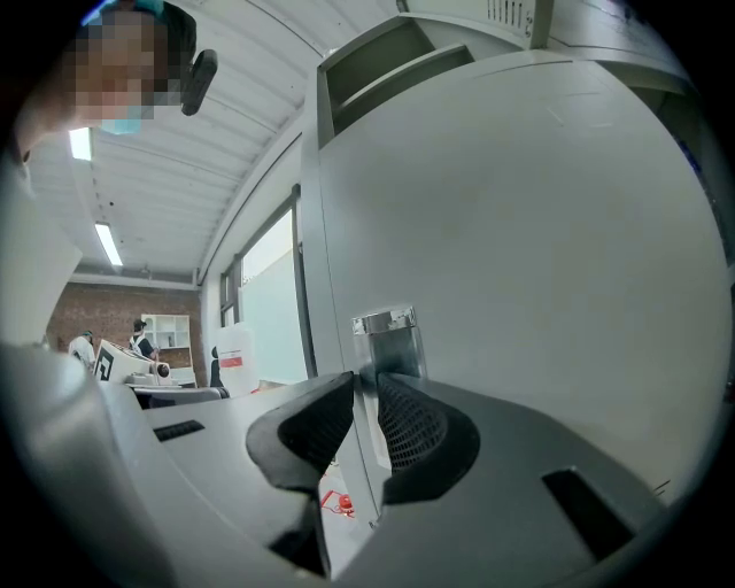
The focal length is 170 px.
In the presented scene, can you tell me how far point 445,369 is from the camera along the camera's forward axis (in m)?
0.087

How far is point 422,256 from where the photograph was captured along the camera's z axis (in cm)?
9.9

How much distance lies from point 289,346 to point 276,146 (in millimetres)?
1692

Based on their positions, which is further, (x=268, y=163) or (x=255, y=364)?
(x=268, y=163)

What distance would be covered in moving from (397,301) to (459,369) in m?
0.052

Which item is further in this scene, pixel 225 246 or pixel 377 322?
pixel 225 246

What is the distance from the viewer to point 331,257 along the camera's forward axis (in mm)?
125

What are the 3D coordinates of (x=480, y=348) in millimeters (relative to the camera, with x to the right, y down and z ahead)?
(59, 29, 78)

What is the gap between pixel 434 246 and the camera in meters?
0.096

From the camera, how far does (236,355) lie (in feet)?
3.056

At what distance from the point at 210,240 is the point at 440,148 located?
10.725ft

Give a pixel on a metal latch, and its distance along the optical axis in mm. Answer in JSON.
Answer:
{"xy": [384, 332], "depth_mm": 102}

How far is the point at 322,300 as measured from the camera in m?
0.128

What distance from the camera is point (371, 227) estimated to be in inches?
4.50

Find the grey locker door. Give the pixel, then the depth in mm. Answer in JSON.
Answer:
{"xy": [517, 230], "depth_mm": 72}

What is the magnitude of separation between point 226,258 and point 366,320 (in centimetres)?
326.5

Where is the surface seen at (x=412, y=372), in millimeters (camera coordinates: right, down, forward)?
(27, 47, 95)

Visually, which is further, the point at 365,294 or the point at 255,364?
the point at 255,364

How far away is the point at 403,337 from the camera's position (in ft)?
0.324
